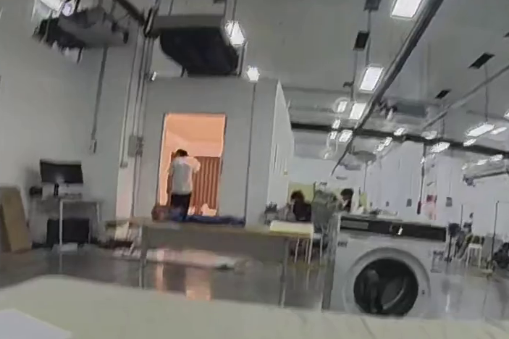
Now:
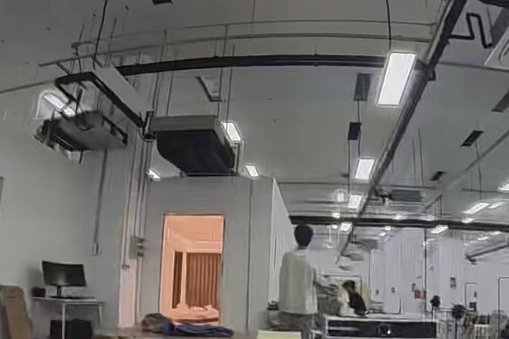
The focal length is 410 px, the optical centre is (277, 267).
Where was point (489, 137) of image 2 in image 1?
[499, 61]
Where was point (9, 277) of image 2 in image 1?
[6, 177]
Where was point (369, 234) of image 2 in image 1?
[368, 146]
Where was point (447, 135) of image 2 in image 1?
[457, 55]
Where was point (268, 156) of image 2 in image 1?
[272, 58]
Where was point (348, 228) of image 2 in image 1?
[348, 138]
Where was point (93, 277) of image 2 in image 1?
[90, 175]
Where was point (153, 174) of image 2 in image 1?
[153, 72]
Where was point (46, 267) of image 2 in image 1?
[43, 167]
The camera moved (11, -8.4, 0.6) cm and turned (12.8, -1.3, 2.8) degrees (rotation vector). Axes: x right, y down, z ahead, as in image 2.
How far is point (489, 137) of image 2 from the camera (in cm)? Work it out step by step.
Same point in image 1: (499, 61)
Lens distortion: too large to triangulate
Estimated depth ≈ 831.0 cm
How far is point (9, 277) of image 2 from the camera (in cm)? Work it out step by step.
Same point in image 1: (6, 177)
Lens distortion: too large to triangulate
Estimated depth ≈ 478.7 cm
